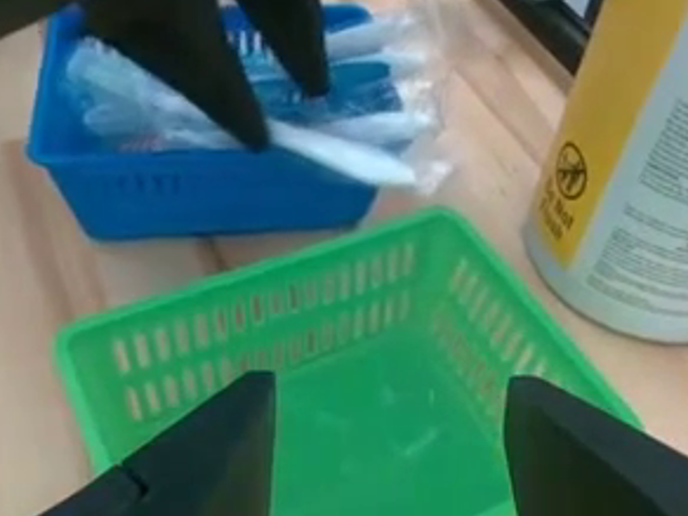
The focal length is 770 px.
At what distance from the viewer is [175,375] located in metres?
0.268

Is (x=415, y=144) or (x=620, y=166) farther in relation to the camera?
(x=415, y=144)

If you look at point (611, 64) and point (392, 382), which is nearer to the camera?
point (611, 64)

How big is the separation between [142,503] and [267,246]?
282 mm

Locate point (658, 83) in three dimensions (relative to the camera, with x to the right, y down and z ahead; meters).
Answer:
(0.105, -0.058, 0.256)

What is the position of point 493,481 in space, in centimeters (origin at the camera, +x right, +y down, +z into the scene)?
(5.4, 8.0, 27.3)

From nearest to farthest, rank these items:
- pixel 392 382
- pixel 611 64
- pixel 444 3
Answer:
pixel 611 64 → pixel 392 382 → pixel 444 3

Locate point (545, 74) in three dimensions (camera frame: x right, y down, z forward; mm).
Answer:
(122, -111, 464)

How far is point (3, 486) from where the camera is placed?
257 mm

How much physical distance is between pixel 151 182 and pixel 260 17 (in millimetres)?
81

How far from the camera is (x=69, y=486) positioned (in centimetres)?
26.0

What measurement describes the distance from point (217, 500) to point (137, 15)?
0.711 feet

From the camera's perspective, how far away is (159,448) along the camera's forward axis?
7.7cm

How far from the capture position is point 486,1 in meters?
0.518

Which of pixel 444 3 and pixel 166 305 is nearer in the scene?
pixel 166 305

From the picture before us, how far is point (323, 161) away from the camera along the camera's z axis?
300 millimetres

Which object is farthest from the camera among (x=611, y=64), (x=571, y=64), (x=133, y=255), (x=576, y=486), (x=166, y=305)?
(x=571, y=64)

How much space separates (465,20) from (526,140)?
0.124 metres

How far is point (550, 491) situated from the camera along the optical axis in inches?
3.49

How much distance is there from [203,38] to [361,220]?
12.4 centimetres

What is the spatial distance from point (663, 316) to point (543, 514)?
246mm

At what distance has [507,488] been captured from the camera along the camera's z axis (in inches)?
10.71

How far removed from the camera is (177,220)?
0.329m
